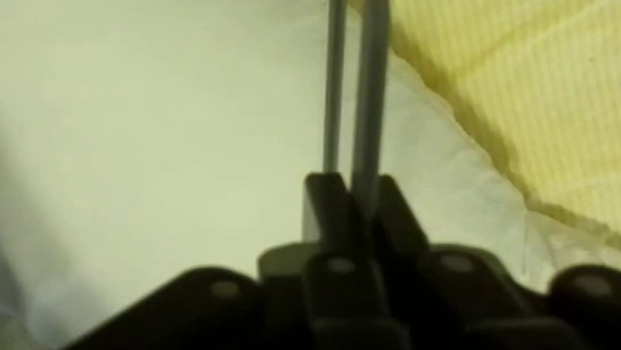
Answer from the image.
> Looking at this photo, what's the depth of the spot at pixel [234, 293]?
12.0cm
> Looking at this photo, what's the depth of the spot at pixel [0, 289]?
57.0cm
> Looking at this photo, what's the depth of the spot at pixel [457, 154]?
59.7cm
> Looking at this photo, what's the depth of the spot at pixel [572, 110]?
68.9cm
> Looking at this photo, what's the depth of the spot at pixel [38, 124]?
49.6cm
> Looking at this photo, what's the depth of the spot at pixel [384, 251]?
14.9cm
